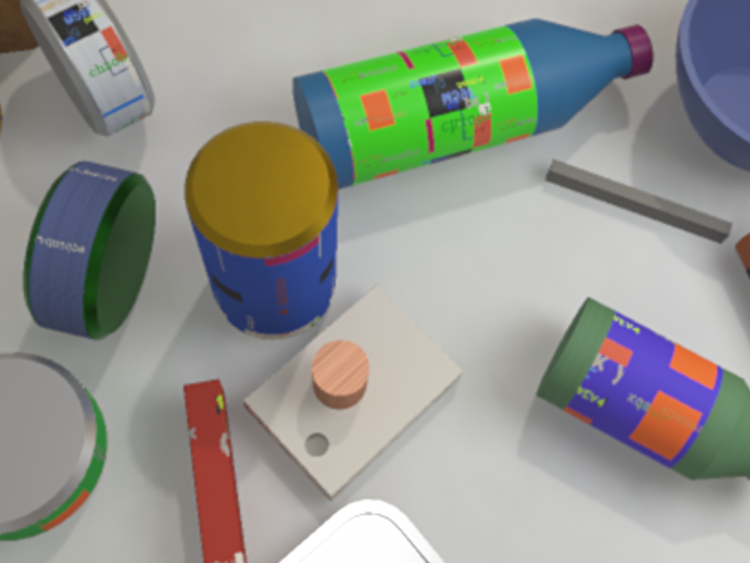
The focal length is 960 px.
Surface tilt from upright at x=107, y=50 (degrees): 52
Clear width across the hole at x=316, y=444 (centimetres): 1.2
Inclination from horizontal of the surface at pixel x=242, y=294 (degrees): 90
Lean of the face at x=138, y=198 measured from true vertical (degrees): 1
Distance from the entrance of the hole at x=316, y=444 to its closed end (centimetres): 0.9
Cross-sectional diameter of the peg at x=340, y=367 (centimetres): 2.8
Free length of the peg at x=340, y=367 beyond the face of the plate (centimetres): 2.8
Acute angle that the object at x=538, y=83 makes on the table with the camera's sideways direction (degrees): 19
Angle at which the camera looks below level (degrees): 69
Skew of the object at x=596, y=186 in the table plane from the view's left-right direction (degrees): 21
